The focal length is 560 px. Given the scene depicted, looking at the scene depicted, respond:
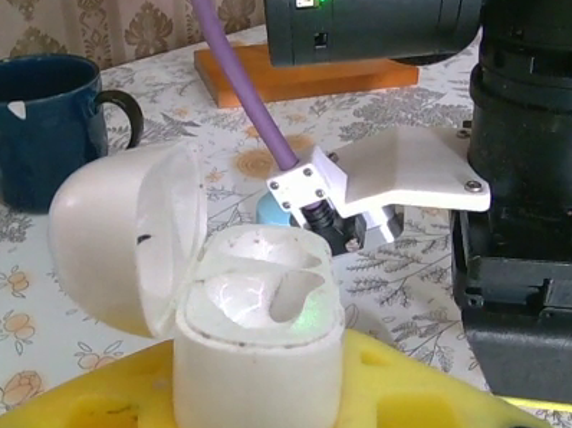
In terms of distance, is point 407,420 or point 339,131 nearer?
point 407,420

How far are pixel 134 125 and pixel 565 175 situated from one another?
0.261 metres

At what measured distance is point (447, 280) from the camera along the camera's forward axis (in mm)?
334

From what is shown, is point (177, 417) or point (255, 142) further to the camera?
point (255, 142)

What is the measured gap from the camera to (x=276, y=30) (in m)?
0.150

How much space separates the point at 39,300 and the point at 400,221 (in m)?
0.205

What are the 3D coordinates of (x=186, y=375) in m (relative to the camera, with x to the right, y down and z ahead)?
(-0.011, 0.018, 0.063)

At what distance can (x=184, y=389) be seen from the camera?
0.064 metres

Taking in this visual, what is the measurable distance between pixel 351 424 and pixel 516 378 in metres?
0.166

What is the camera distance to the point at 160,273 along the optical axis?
7.2 cm

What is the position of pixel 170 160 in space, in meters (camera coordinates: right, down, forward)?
(-0.016, -0.008, 0.078)

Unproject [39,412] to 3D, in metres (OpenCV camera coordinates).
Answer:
(-0.029, 0.024, 0.067)

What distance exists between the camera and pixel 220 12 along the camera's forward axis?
707 mm

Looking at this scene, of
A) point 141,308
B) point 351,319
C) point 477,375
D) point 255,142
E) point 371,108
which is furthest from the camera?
point 371,108

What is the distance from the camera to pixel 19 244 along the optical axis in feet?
1.141

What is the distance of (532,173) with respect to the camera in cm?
18.4

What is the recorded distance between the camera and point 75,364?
0.901 ft

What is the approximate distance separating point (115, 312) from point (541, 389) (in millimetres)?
189

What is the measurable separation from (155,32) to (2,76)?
30.2cm

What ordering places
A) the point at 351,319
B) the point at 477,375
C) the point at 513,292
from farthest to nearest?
the point at 351,319 > the point at 477,375 > the point at 513,292

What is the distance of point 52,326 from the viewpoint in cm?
29.3

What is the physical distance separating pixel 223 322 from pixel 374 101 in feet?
1.647

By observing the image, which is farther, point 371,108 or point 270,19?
point 371,108
